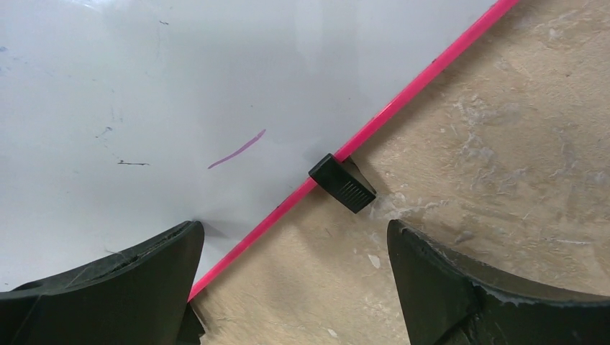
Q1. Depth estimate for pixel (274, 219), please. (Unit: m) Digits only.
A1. 0.151

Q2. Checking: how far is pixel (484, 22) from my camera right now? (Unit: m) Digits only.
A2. 0.109

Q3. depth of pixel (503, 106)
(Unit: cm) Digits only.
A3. 13.8

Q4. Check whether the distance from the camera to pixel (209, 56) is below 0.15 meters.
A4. Yes.

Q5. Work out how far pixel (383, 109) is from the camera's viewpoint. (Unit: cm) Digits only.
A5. 12.3

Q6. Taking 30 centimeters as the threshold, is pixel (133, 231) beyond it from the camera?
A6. No.

